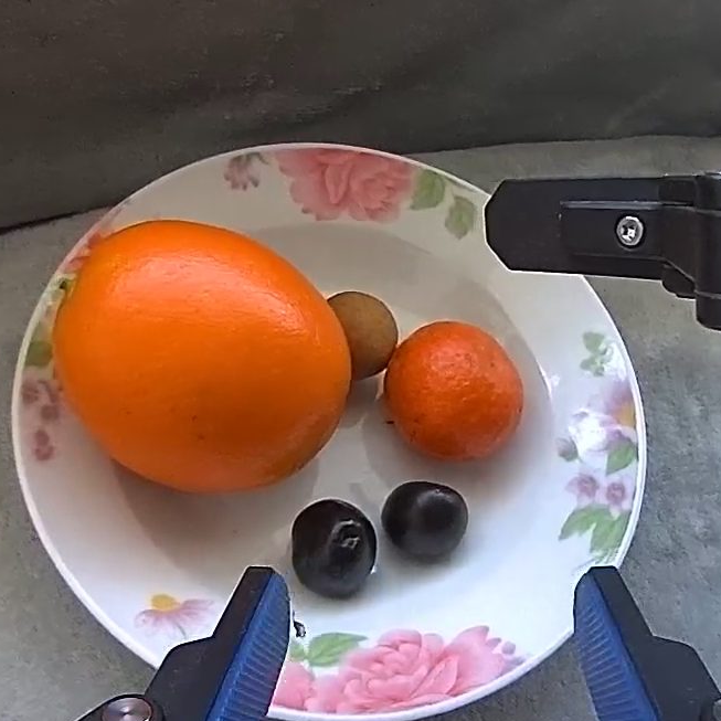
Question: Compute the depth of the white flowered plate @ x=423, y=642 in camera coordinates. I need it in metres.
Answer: The camera is 0.163 m from the white flowered plate @ x=423, y=642.

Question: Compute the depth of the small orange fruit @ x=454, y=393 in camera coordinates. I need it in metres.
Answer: The camera is 0.182 m from the small orange fruit @ x=454, y=393.

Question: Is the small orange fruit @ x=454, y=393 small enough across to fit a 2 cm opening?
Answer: no

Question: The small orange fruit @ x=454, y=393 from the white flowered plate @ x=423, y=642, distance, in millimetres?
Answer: 66 mm

